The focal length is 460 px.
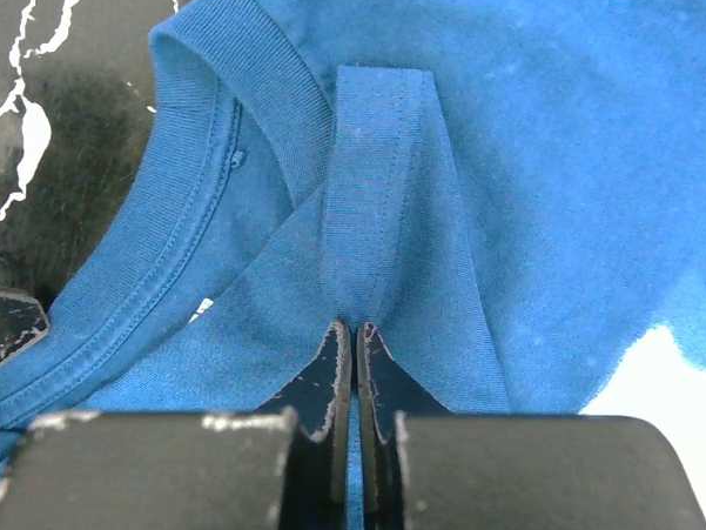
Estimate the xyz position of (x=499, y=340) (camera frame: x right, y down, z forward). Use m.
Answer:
(0.048, 0.025, 0.151)

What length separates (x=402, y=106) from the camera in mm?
135

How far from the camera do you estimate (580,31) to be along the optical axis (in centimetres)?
14.0

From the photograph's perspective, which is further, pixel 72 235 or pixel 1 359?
pixel 72 235

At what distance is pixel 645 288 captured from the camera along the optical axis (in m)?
0.153

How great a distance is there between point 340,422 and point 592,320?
114 mm

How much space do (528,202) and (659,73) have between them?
6.0 centimetres

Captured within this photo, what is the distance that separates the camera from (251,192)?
0.148 m

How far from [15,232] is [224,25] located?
0.315 ft

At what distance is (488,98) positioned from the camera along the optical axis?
0.140 m

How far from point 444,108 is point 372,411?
0.099 meters

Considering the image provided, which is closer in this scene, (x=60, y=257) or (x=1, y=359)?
(x=1, y=359)

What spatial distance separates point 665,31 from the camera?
144mm

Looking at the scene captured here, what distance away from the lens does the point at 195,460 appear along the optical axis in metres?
0.032

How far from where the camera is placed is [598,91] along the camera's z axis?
142 mm

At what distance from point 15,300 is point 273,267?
0.244 ft

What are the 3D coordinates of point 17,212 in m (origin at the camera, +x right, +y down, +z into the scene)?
(-0.110, -0.017, 0.151)

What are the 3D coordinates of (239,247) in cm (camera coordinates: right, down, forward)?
(-3.7, -0.6, 15.0)

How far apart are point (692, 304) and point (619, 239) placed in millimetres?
36

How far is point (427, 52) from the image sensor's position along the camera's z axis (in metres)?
0.139
